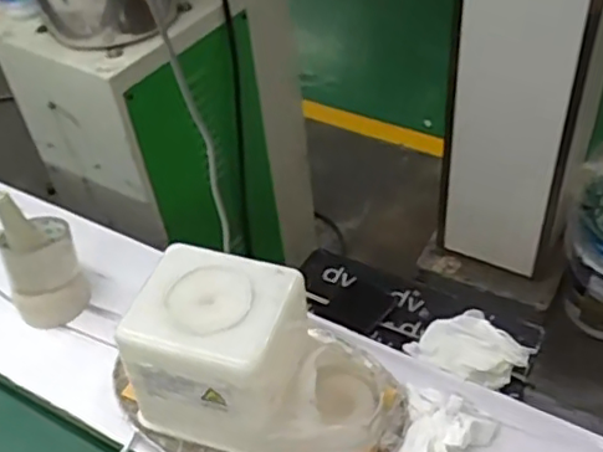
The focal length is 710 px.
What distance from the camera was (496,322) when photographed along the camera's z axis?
38.13 inches

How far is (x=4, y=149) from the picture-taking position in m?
2.23

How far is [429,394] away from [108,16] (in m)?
0.82

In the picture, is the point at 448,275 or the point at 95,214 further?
the point at 448,275

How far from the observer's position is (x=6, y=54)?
1.29 m

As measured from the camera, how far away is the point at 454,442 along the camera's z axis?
0.71m

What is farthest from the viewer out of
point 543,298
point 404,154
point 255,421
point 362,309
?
point 404,154

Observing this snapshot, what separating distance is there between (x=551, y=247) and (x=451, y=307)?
78.1 centimetres

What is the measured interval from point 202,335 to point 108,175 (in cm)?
75.1

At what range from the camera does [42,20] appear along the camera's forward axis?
1.27m

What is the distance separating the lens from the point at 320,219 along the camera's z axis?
2.00m

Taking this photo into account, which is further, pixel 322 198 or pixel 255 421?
pixel 322 198

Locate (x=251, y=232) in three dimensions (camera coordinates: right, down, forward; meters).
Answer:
(-0.113, 0.016, 1.633)

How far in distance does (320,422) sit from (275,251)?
98.4 cm

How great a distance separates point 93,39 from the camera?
1212 millimetres

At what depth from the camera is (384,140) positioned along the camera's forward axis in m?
2.19

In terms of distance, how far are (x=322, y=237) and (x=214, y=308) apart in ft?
4.39

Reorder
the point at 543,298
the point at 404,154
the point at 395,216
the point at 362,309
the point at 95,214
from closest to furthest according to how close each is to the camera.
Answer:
1. the point at 362,309
2. the point at 95,214
3. the point at 543,298
4. the point at 395,216
5. the point at 404,154

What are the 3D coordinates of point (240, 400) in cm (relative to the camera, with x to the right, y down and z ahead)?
(-5.7, 16.3, 66.7)

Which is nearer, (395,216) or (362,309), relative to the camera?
(362,309)

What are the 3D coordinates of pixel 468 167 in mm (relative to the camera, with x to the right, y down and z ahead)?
(382, -135, 1606)

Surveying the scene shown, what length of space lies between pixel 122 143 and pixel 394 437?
74.7cm

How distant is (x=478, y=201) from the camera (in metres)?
1.65
